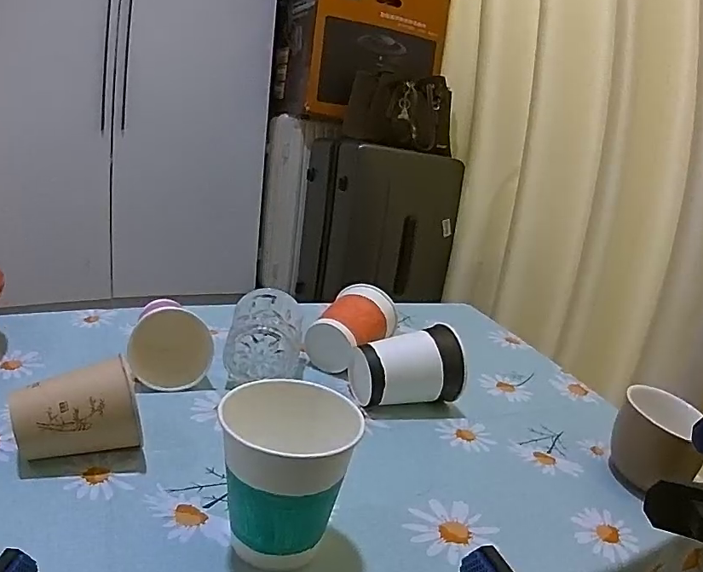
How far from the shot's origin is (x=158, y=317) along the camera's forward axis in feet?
1.375

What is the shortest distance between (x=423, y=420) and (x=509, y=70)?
1156mm

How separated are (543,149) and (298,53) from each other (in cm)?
77.9

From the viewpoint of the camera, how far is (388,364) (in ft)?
1.463

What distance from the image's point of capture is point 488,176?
1.394 meters

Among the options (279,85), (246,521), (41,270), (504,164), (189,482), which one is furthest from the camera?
(279,85)

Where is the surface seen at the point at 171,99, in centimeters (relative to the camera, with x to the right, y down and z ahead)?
(-53.4, -61.9, 154.6)

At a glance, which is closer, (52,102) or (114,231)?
(52,102)

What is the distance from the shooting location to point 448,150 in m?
1.506

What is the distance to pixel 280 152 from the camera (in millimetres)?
1698

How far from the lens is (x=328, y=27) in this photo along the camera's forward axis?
55.67 inches

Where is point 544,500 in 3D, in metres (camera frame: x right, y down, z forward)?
(0.156, 0.156, 0.368)

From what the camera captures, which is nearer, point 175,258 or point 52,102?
point 52,102

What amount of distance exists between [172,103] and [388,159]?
71.7 cm

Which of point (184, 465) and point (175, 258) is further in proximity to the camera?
point (175, 258)

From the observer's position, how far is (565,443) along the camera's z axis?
0.460 m

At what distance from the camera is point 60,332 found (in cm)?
51.5

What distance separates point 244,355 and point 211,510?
170 millimetres

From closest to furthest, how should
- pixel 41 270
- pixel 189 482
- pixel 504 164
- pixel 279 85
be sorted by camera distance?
1. pixel 189 482
2. pixel 504 164
3. pixel 41 270
4. pixel 279 85

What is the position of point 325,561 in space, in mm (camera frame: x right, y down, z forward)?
(-11, 158, 276)

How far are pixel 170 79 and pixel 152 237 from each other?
53.2 centimetres

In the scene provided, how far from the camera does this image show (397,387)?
44.7 centimetres

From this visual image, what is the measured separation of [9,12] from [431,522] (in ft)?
5.710
